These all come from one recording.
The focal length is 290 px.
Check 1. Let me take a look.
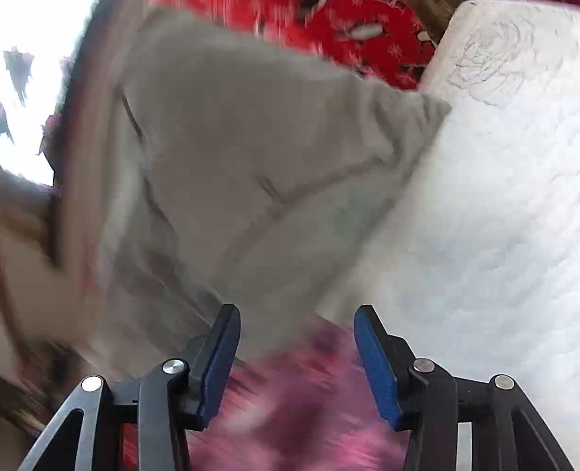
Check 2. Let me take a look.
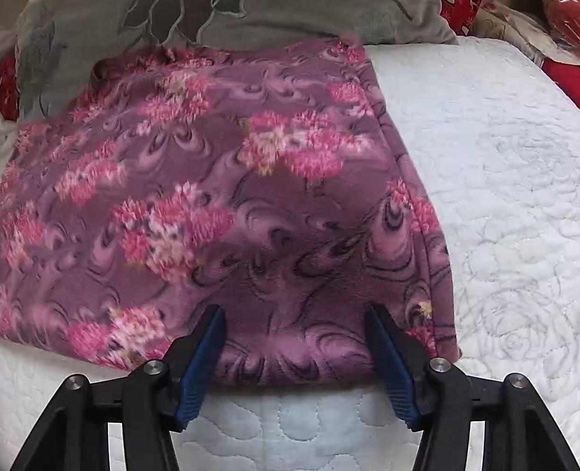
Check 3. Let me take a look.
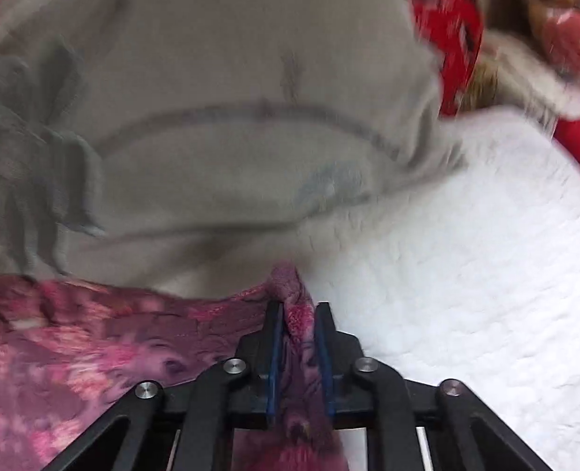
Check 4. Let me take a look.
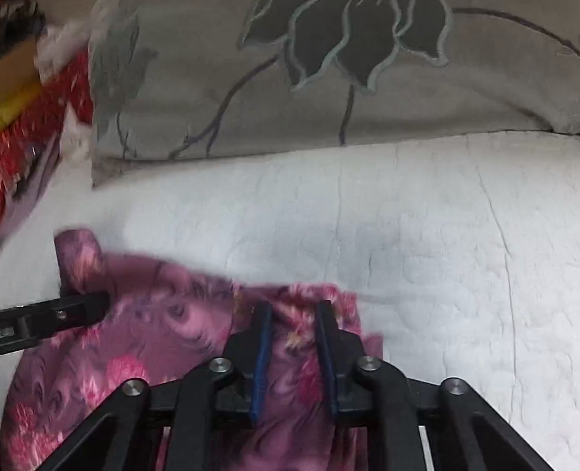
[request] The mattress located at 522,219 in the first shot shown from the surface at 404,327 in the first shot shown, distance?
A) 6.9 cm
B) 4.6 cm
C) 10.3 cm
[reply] C
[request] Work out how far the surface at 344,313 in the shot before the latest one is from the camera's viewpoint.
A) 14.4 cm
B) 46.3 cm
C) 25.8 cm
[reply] A
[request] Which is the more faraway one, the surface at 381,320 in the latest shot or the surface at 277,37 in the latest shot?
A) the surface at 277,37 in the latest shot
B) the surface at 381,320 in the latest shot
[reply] A
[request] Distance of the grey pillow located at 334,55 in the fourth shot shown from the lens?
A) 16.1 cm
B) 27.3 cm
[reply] A
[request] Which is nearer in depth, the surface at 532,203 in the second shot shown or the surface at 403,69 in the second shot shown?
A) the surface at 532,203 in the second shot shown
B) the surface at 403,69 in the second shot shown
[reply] A
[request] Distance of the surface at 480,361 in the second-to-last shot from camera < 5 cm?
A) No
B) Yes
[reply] A
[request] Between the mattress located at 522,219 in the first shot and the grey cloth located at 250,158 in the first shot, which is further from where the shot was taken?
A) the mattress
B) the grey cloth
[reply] B
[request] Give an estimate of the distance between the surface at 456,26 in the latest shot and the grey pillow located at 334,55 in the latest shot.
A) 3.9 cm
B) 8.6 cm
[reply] B
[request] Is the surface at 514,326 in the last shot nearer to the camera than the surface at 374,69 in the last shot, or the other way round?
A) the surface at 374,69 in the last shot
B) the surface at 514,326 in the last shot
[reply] B
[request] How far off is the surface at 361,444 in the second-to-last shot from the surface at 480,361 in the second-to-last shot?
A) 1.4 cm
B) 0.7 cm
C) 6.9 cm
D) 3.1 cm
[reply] C
